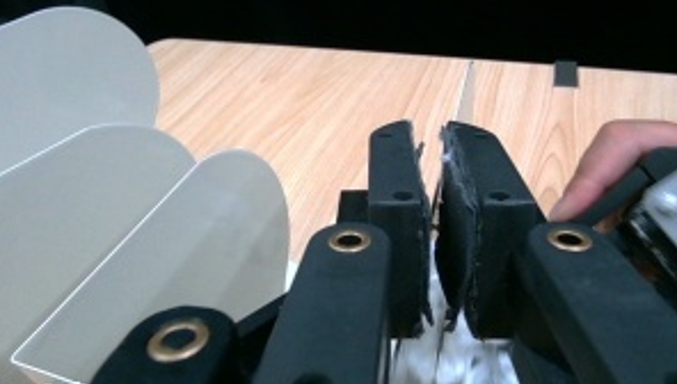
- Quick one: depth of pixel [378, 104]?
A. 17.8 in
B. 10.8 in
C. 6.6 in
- A
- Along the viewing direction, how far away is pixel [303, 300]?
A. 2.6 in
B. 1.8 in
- A
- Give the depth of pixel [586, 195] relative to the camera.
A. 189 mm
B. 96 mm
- A
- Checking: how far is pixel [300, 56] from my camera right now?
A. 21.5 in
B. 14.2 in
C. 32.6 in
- A
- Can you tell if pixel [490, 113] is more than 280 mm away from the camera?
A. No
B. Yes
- B
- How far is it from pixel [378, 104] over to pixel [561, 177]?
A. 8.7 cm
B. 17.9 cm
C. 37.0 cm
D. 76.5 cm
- B
